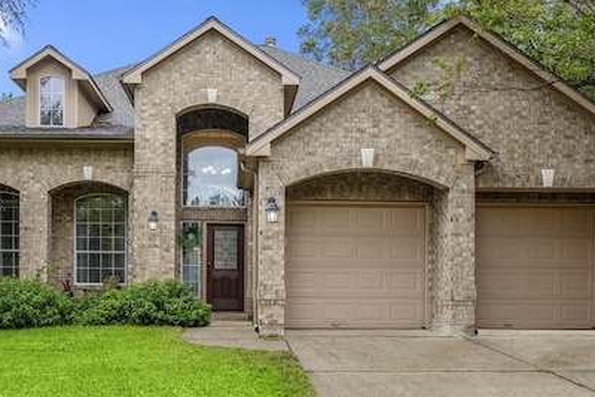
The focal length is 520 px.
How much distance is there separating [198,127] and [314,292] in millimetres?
5252

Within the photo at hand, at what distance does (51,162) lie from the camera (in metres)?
11.6

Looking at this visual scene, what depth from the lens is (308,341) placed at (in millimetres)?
8199

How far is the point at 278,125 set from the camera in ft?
28.0

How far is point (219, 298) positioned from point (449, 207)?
6.05 m

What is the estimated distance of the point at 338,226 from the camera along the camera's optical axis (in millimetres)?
9588

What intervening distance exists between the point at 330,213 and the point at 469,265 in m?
2.51

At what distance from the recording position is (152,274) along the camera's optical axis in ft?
36.6

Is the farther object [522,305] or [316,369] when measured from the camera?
[522,305]

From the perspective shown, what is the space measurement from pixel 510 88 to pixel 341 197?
372 cm

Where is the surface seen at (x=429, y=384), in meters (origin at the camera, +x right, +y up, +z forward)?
(1.45, -2.07, 5.84)

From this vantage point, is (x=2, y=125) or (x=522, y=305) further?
(x=2, y=125)

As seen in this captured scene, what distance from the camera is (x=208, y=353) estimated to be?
7.07 meters

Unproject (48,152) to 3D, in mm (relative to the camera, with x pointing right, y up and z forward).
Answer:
(-5640, 1039, 11589)

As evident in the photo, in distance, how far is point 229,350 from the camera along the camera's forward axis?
24.1 ft

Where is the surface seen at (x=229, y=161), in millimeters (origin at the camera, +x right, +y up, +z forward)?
(-1659, 894, 12703)

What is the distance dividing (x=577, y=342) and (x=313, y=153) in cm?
517

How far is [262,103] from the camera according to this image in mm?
11488

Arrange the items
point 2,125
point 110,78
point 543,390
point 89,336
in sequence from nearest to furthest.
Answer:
1. point 543,390
2. point 89,336
3. point 2,125
4. point 110,78

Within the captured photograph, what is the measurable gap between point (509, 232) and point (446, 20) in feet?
13.5

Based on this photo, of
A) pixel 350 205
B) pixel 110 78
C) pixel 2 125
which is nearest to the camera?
pixel 350 205

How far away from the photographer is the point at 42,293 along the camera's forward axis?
9.66m

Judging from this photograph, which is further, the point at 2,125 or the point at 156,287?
the point at 2,125
